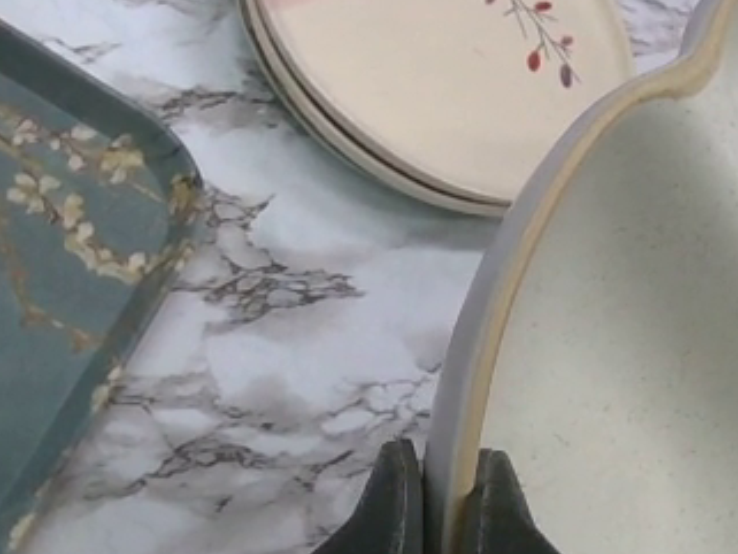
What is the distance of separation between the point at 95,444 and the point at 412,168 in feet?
0.549

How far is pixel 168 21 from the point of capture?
43.0cm

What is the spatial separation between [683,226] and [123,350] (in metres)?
0.240

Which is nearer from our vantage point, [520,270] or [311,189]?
[520,270]

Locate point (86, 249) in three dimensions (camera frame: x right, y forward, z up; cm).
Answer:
(-10.6, 36.4, 1.0)

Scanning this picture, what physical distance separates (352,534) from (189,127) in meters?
0.328

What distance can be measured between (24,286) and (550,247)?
0.258 metres

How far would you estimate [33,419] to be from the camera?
32.9 centimetres

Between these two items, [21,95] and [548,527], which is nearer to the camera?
[548,527]

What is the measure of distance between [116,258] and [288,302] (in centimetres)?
7.1

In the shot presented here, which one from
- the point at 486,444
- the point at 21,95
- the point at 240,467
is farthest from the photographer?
the point at 21,95

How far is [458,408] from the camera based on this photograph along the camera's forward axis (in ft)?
0.385

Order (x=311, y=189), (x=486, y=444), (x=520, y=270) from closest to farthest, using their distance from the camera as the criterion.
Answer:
(x=520, y=270) < (x=486, y=444) < (x=311, y=189)

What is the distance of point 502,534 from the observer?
0.102m

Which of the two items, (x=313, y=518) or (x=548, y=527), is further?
(x=313, y=518)

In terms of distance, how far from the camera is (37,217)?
14.20 inches

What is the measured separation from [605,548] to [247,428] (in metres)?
0.223

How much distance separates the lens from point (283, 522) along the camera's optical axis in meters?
0.351

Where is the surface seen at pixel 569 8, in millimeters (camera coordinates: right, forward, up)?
(108, 486, 144)

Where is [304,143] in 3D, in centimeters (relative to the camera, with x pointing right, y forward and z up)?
(-2.8, 43.2, 6.1)

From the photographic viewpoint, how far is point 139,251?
372 millimetres

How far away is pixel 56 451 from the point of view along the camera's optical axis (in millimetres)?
316

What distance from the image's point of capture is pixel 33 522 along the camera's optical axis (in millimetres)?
319
